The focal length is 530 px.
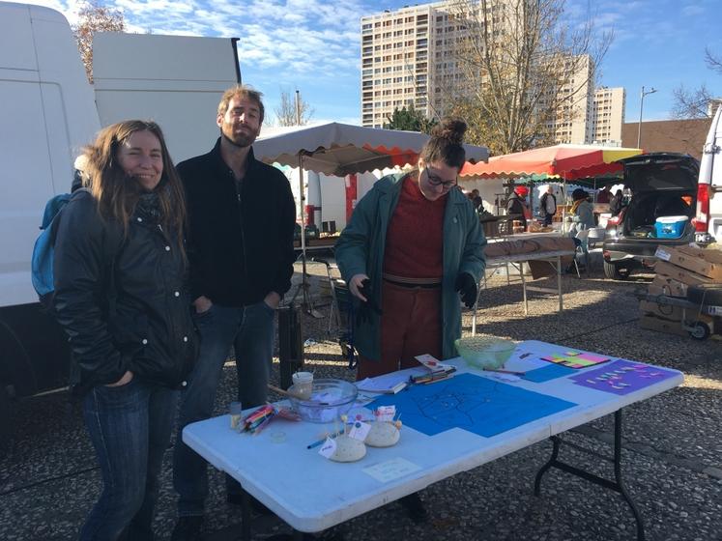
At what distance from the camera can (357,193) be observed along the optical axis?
59.4 feet

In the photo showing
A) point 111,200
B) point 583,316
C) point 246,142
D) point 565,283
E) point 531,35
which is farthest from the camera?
point 531,35

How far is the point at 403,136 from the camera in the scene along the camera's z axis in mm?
6531

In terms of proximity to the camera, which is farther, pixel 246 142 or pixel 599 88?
pixel 599 88

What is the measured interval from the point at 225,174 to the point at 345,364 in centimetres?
308

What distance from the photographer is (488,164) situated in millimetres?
9766

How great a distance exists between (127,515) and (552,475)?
221 centimetres

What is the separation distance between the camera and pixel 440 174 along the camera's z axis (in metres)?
2.40

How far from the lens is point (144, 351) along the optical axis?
1731 millimetres

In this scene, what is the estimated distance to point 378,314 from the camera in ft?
8.59

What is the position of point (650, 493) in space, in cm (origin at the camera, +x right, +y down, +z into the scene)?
(151, 116, 279)

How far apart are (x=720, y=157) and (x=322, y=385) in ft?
22.3

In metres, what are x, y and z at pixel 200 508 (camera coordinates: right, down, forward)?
(-0.69, 1.02, 2.29)

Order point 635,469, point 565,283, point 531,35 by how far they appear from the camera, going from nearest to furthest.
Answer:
point 635,469 < point 565,283 < point 531,35

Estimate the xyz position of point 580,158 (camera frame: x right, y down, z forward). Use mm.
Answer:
(3519, -1791, 8570)

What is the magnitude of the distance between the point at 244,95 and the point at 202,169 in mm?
366

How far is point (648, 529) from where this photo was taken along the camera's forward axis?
2477 mm

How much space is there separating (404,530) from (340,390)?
93 cm

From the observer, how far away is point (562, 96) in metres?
18.2

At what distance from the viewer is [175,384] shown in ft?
6.07

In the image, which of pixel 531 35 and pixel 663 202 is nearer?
pixel 663 202

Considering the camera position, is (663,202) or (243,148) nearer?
(243,148)

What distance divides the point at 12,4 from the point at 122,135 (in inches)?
72.5
